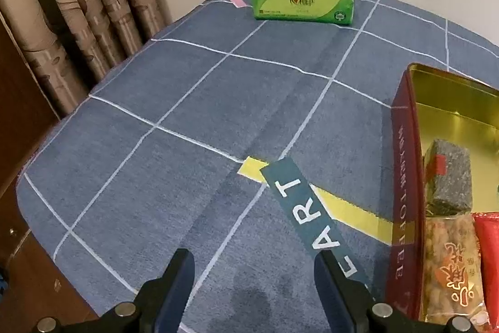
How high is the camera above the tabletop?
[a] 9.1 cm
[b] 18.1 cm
b
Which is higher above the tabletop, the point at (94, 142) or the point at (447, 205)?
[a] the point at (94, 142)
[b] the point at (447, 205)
b
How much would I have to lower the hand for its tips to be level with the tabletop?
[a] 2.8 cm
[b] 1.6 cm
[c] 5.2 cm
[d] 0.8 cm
c
